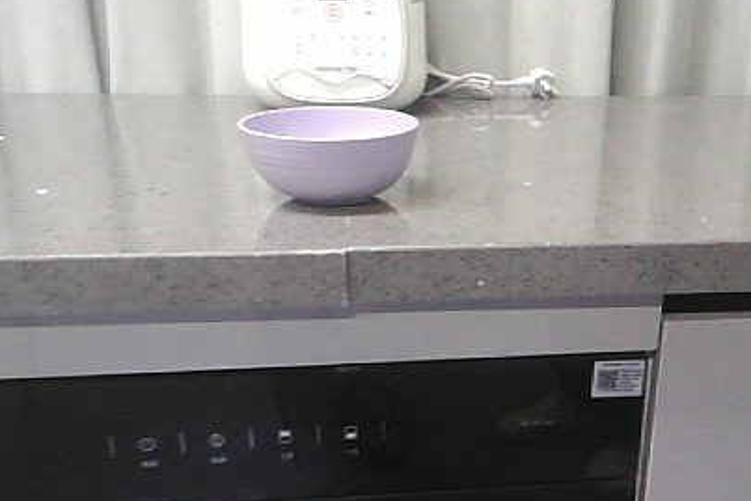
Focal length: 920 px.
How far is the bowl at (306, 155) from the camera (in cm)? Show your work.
True span ~ 11.6 cm
Opposite edges: (250, 155), (410, 155)
Span in pixels = 410 - 250 = 160 px
Depth = focal length * true span / span in pixels = 920 * 11.6 / 160 = 66.7 cm
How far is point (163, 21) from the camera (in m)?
1.13
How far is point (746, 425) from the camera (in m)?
0.72
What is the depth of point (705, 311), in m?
0.68
